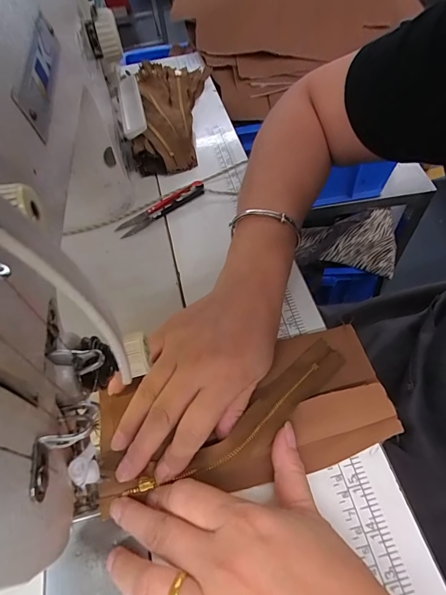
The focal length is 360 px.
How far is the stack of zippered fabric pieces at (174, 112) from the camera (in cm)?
48.0
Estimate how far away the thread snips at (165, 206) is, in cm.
39.4
